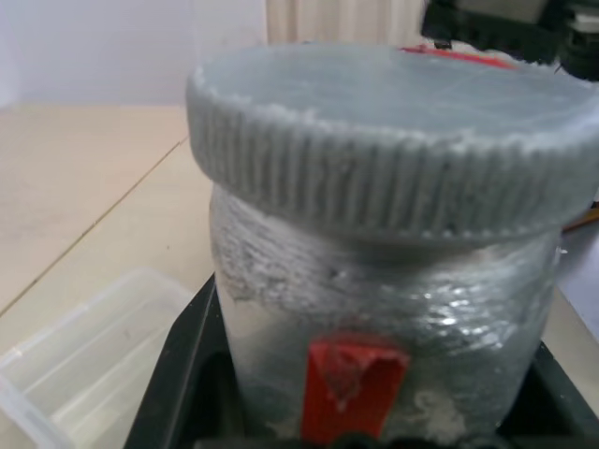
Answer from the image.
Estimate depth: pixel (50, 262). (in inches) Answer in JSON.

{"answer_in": 11.3}

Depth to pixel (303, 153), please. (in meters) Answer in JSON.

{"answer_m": 0.046}

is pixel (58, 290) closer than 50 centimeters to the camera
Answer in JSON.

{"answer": true}

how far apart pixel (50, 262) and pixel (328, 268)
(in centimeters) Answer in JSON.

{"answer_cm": 30.8}

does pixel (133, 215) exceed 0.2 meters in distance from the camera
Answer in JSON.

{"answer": true}

